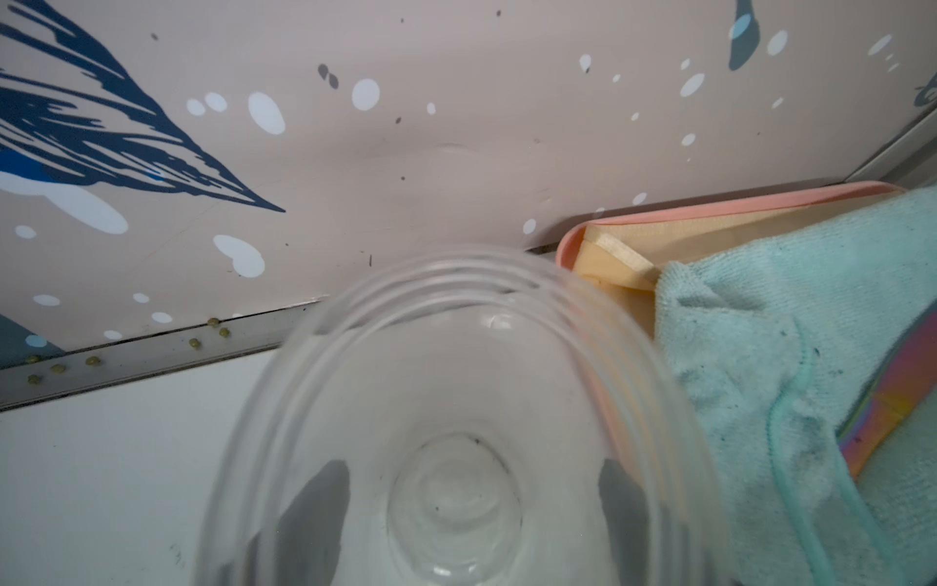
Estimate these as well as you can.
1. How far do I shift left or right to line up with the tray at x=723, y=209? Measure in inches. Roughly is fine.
Right: 6 inches.
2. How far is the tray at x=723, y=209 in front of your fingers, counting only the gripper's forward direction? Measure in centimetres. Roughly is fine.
15 centimetres.
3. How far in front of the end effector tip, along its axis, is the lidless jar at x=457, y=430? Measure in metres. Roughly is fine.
0.05 metres.
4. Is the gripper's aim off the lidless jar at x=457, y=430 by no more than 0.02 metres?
No.
